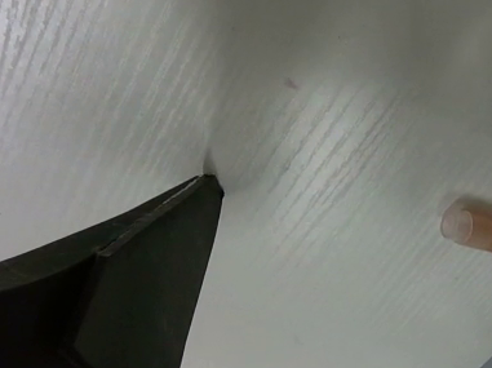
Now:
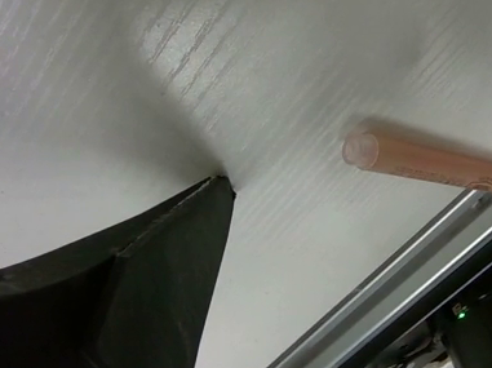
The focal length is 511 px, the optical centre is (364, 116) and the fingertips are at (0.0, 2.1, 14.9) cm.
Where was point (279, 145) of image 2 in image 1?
[383, 219]
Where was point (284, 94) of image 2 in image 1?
[386, 171]
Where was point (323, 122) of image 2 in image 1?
[421, 198]
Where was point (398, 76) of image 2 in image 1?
[491, 154]
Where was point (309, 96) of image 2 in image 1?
[408, 172]
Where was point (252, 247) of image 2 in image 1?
[363, 318]
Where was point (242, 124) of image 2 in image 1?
[350, 198]
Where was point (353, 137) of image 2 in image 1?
[449, 213]
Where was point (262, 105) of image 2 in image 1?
[367, 180]
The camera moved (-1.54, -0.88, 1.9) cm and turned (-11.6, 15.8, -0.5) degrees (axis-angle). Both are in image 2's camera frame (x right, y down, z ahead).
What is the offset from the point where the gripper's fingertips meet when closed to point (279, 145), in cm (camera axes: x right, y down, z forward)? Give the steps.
Match in image 1: (383, 219)
Lens distortion: small
With the camera's turn undone = (383, 219) rotated by (11.6, -15.8, 0.5) degrees = (240, 114)
Disparity in x = 240 - 279 = -39 px
Pixels from centre = 240 - 364 = -124 px
Depth = (focal length * move right - pixels from centre * move ahead) / disparity = (511 * (-1.54) - (-124) * 1.9) / (-39) = (-786.94 - (-235.6)) / (-39) = -551.34 / (-39) = 14.1 cm
Right of the camera = (x - centre x) * depth / focal length = (279 - 364) * 14.1 / 511 = -2.3 cm
Down from the camera = (y - centre y) * depth / focal length = (145 - 116) * 14.1 / 511 = 0.8 cm
Offset = (right, down, depth) - fingertips = (-2.3, 0.8, 14.1) - (0.0, 2.1, 14.9) = (-2.3, -1.3, -0.8) cm
Would closing now pinch that exact spot? maybe
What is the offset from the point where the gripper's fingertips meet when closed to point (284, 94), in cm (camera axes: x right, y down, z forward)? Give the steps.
Match in image 1: (386, 171)
Lens distortion: small
With the camera's turn undone = (386, 171) rotated by (11.6, -15.8, 0.5) degrees = (242, 66)
Disparity in x = 242 - 284 = -42 px
Pixels from centre = 242 - 364 = -122 px
Depth = (focal length * move right - pixels from centre * move ahead) / disparity = (511 * (-1.54) - (-122) * 1.9) / (-42) = (-786.94 - (-231.8)) / (-42) = -555.14 / (-42) = 13.2 cm
Right of the camera = (x - centre x) * depth / focal length = (284 - 364) * 13.2 / 511 = -2.1 cm
Down from the camera = (y - centre y) * depth / focal length = (94 - 116) * 13.2 / 511 = -0.6 cm
Offset = (right, down, depth) - fingertips = (-2.1, -0.6, 13.2) - (0.0, 2.1, 14.9) = (-2.1, -2.7, -1.7) cm
Would closing now pinch that exact spot? no
